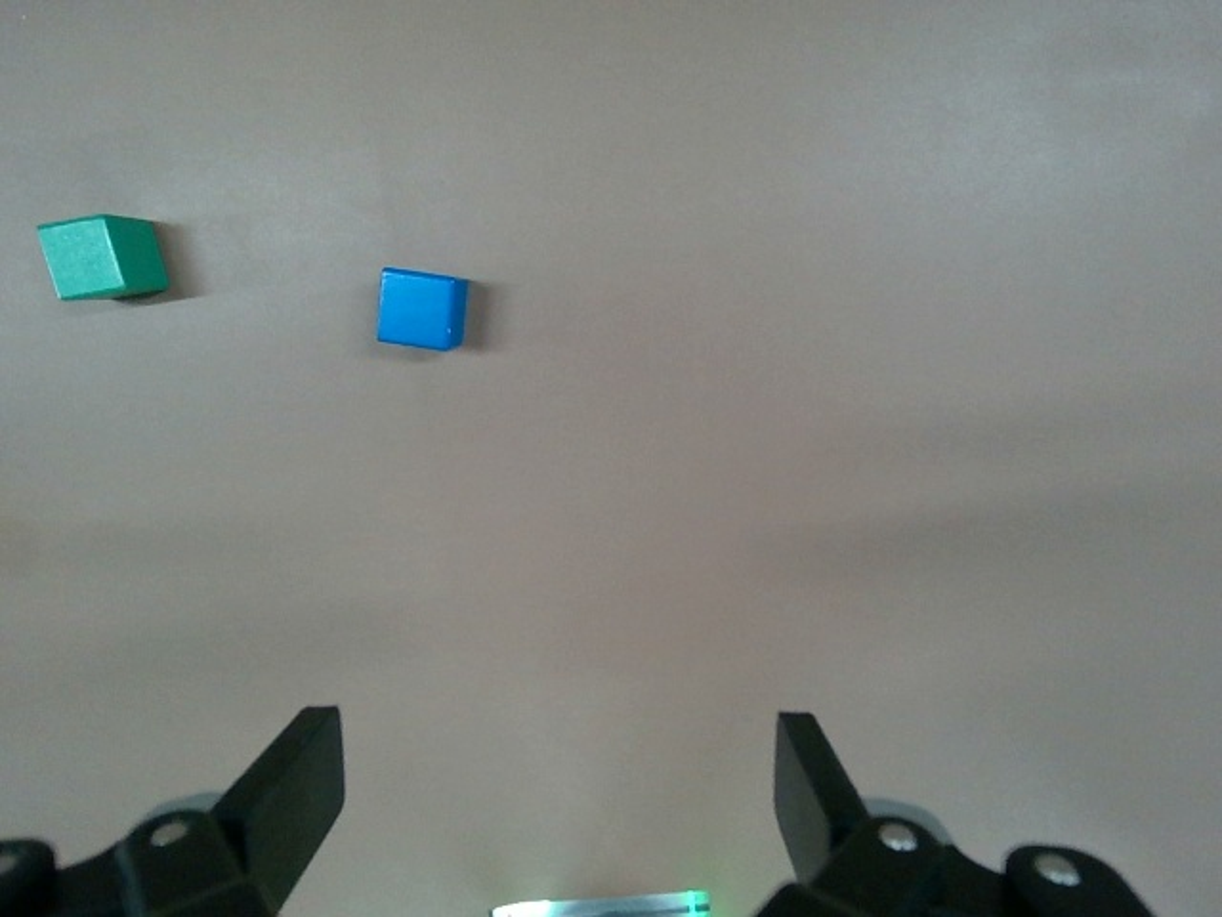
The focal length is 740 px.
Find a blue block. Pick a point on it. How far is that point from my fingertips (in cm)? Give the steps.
Where the fingertips would meet: pixel (567, 730), depth ≈ 16.4 cm
Blue block: pixel (422, 314), depth ≈ 49.6 cm
Forward = object depth − fingertip depth = 49.6 − 16.4 = 33.2 cm
Right of the fingertips ≈ -11.9 cm
Down from the fingertips ≈ -15.9 cm
Distance = √(forward² + right² + down²) = √(33.2² + (-11.9)² + (-15.9)²) = 38.7 cm
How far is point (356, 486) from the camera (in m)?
0.572
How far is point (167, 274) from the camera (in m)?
0.537
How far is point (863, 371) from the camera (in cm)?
54.4
